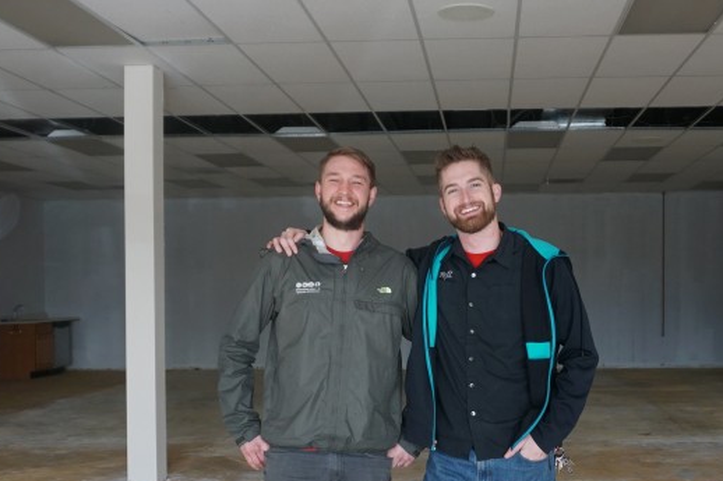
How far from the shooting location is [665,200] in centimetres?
1338

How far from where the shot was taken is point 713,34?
201 inches

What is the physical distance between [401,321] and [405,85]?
4.44 m

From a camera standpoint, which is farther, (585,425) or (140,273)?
(585,425)

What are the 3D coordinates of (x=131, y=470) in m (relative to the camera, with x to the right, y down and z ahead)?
(-1.51, 1.53, 5.73)

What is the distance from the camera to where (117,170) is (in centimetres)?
1110

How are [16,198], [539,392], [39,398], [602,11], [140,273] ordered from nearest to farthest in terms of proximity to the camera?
[539,392]
[602,11]
[140,273]
[39,398]
[16,198]

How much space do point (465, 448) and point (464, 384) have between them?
0.56 ft

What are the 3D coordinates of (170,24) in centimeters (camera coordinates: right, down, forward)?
(-109, -125, 516)

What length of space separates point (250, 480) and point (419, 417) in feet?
12.3

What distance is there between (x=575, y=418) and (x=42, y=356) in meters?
12.4

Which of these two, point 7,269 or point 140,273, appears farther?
point 7,269

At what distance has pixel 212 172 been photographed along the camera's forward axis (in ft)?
36.9

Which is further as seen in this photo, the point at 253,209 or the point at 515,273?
the point at 253,209

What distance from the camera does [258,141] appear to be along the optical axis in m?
9.00

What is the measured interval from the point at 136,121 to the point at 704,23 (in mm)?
3767

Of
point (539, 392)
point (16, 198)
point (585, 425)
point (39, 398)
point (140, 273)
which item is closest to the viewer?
point (539, 392)

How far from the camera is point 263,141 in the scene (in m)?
8.99

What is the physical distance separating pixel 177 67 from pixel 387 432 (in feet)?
14.2

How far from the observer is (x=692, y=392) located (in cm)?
1003

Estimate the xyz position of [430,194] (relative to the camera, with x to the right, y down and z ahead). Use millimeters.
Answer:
(1113, -719, 13397)

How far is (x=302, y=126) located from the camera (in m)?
8.34

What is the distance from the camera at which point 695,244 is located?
43.6ft
